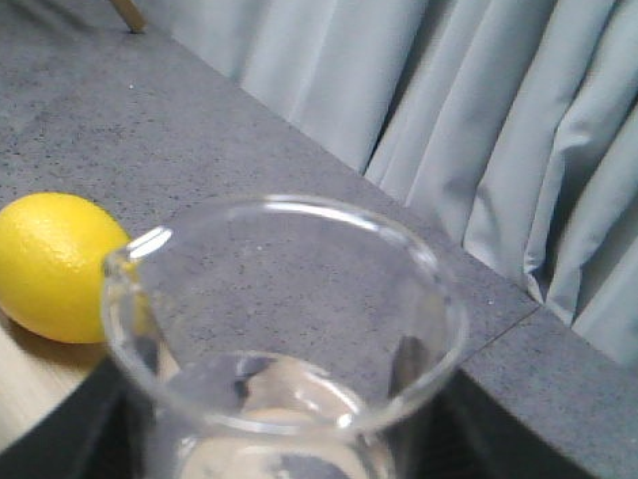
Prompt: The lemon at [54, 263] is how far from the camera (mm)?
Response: 290 millimeters

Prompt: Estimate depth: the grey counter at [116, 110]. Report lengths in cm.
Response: 58.5 centimeters

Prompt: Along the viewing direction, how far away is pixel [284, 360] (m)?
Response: 0.134 meters

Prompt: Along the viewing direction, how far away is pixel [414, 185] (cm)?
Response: 62.2 centimeters

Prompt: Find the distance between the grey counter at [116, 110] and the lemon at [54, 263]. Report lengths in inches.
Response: 12.9 inches

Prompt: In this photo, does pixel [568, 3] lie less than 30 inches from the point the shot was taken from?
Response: yes

